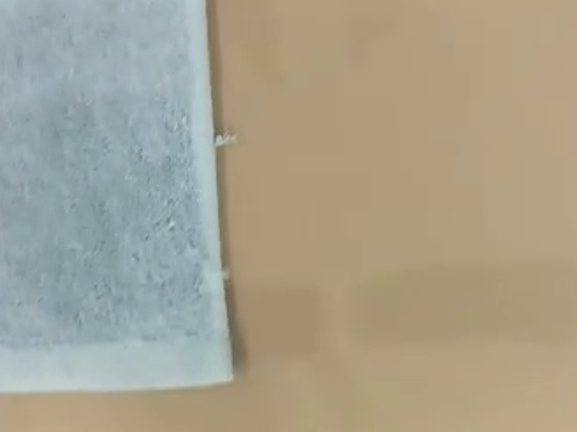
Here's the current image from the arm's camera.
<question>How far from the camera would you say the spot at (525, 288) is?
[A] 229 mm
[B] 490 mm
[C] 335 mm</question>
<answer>A</answer>
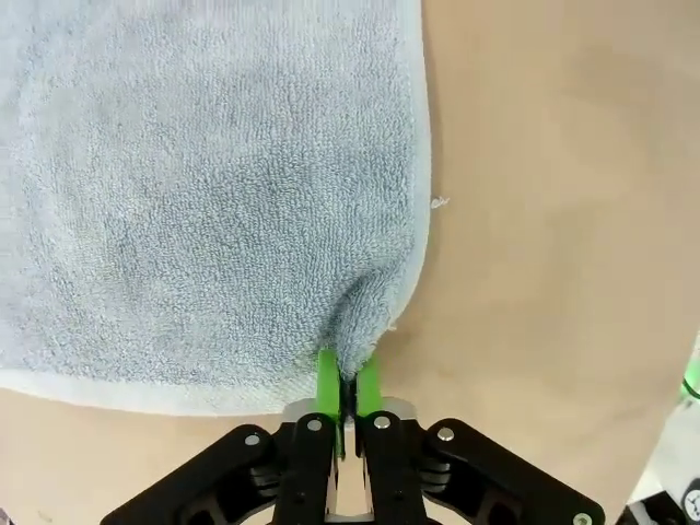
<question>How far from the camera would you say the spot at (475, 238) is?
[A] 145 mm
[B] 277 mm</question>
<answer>A</answer>
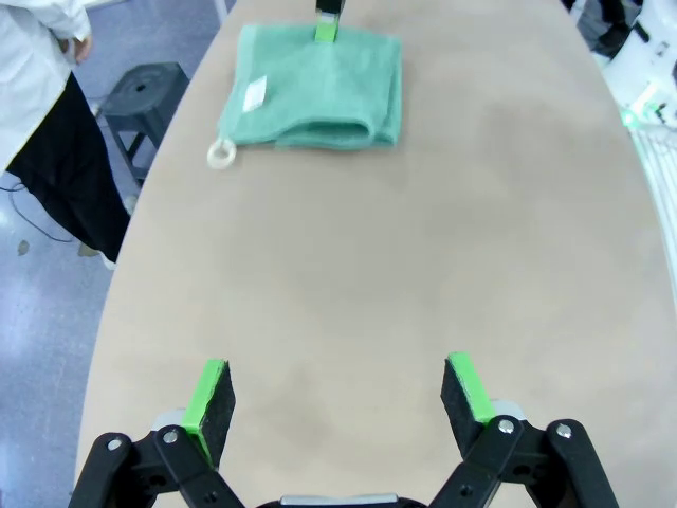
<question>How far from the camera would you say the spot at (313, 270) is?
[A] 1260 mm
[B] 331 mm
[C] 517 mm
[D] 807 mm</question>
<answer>B</answer>
